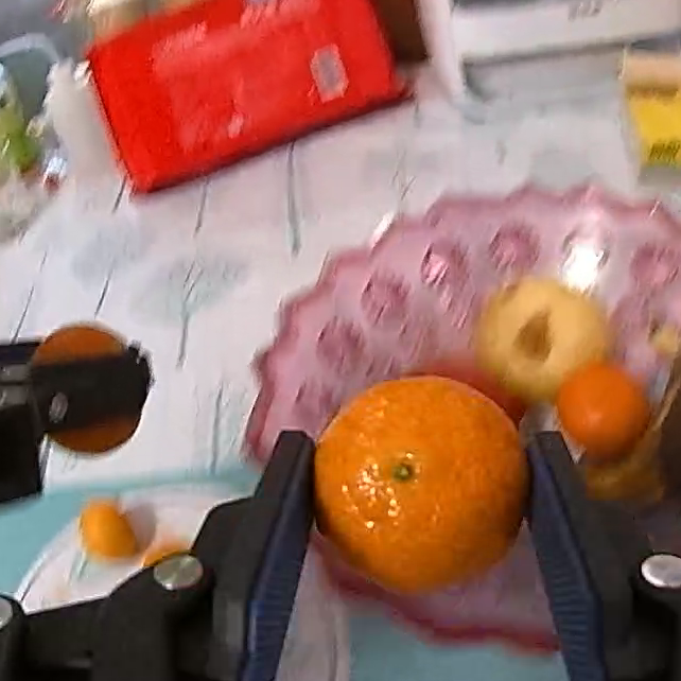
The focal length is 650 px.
The round orange at pixel [419, 465] measures 37 mm across.
From the lens, the pink dish is about 371 mm away.
